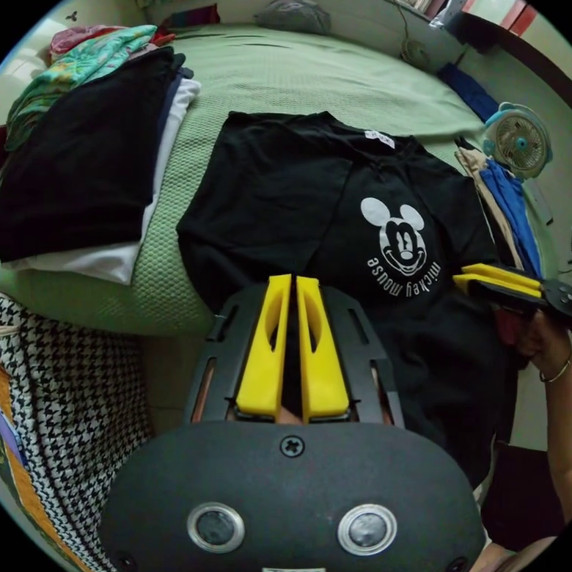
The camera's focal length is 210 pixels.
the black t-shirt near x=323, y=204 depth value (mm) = 267
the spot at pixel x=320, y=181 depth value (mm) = 273
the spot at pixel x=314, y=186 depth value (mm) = 271
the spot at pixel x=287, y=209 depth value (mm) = 261
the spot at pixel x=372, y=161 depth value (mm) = 300
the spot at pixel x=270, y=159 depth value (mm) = 268
